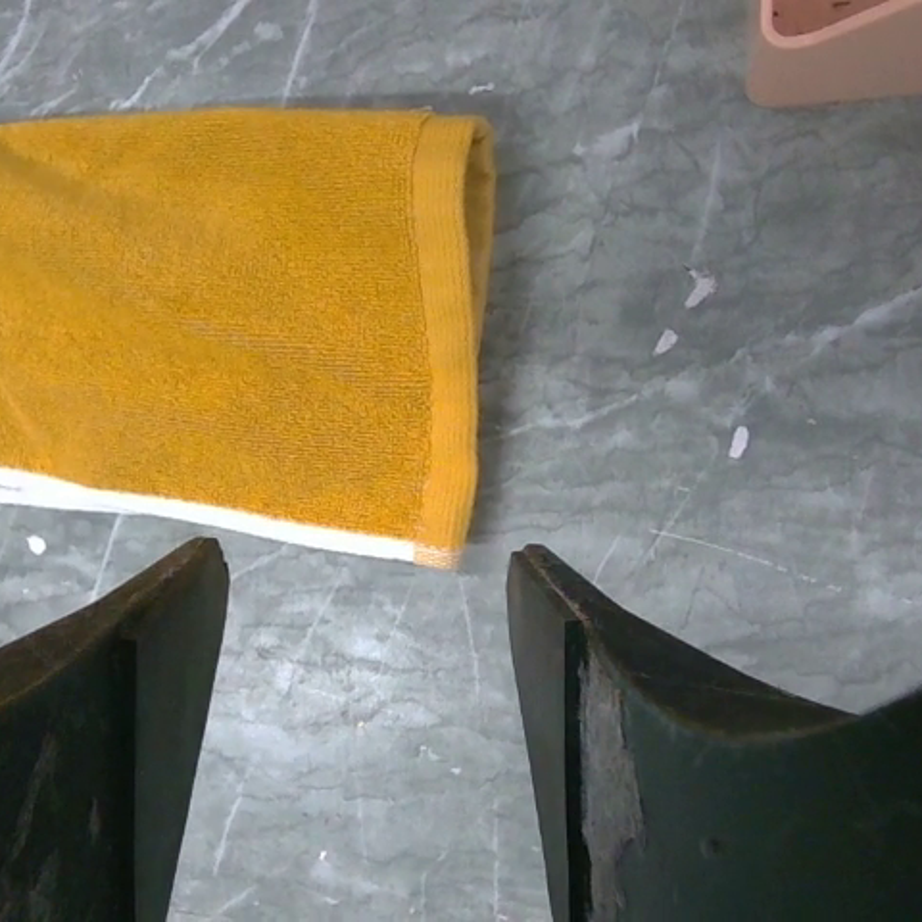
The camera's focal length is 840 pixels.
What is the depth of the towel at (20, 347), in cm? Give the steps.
Physical size: about 12.3 cm
Edge pixels: (11, 502), (35, 122)
Apparent size = sqrt((35 - 11)^2 + (502 - 122)^2) = 381 px
Depth = focal length * physical size / apparent size = 840 * 12.3 / 381 = 27.1 cm
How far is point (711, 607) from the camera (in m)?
0.219
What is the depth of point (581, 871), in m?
0.091
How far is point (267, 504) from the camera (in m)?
0.251
